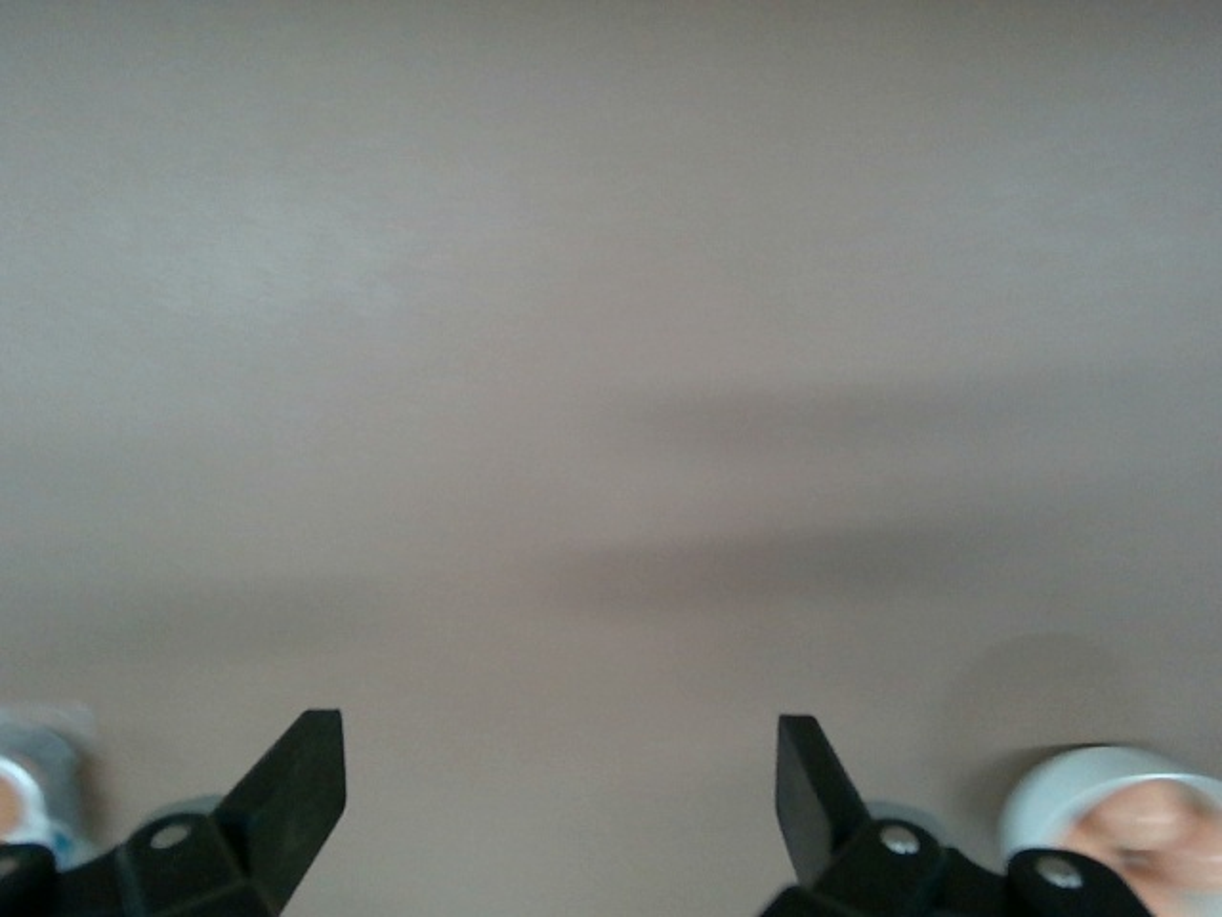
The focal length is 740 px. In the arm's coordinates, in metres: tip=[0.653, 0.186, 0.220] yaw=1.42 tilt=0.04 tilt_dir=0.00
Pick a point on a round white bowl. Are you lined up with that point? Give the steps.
Round white bowl: at (1123, 795)
Spot straight below the gripper: (587, 508)
Offset right in the image ~ 0.270 m
Offset up in the image ~ -0.143 m
Image right, in the arm's axes = (cos(yaw), sin(yaw)) = (cos(1.42), sin(1.42)) = (0.150, 0.989)
Image up, in the arm's axes = (-sin(yaw), cos(yaw)) = (-0.989, 0.150)
Move = offset right * image right + offset up * image up = 0.270 * (0.150, 0.989) + (-0.143) * (-0.989, 0.150) = (0.182, 0.246) m
Goal = tip + move = (0.653, 0.186) + (0.182, 0.246) = (0.835, 0.432) m
Length of the move = sqrt(0.182**2 + 0.246**2) = 0.306 m
Lined up (within 0.02 m)? 0.306 >= 0.02, so no
